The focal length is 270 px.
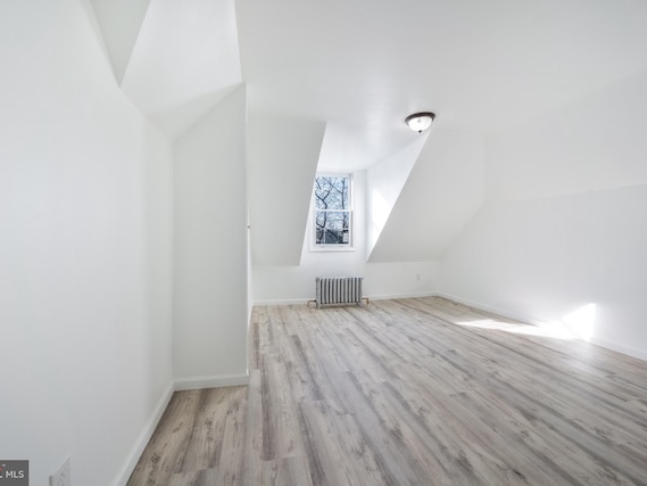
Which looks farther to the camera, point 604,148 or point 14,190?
point 604,148

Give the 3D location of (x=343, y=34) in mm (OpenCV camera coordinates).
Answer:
(126, -1326, 1755)

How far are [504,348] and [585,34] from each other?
2789mm

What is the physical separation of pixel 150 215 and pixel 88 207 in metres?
0.64

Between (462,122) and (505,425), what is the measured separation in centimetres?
295

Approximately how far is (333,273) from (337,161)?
2005 millimetres

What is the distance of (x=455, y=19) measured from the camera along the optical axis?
5.42ft

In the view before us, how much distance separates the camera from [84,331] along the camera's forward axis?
1007 mm

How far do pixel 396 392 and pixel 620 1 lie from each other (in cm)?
279

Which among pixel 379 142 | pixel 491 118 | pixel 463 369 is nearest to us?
pixel 463 369

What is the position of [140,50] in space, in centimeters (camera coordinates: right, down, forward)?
(-82, -86, 119)

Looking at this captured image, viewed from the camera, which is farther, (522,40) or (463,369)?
(463,369)

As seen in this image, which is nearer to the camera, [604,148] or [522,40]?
[522,40]

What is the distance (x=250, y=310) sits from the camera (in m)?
4.28

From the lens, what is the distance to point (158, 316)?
1806mm

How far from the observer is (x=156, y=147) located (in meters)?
1.75

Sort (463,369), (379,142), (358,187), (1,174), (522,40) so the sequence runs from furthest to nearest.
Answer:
(358,187) > (379,142) > (463,369) > (522,40) > (1,174)

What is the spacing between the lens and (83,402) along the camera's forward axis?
100cm

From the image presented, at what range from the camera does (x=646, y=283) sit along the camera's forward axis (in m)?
2.78

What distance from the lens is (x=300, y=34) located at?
5.73ft

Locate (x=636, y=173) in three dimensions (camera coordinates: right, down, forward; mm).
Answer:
(2981, -664, 2740)

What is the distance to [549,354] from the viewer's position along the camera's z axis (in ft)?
9.59

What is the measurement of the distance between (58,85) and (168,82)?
73 centimetres
